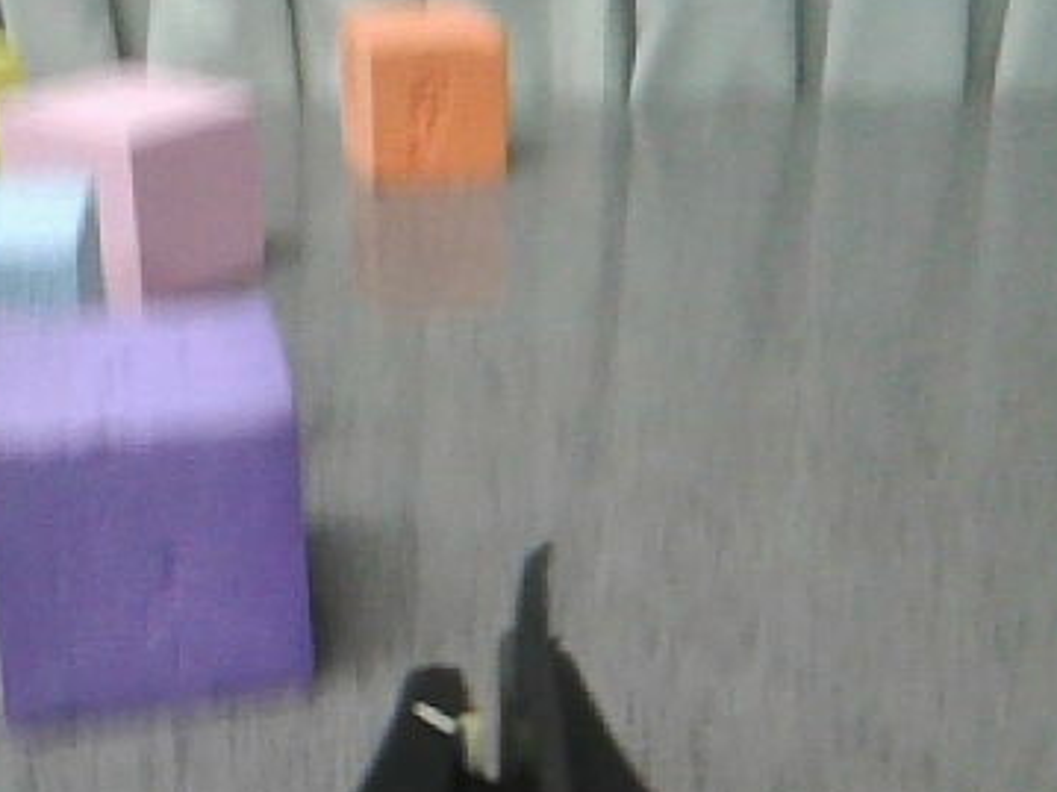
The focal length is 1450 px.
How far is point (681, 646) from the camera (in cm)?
30.1
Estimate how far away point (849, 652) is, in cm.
29.8
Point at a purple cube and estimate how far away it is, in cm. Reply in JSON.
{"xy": [133, 437], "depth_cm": 26.2}
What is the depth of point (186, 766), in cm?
26.8
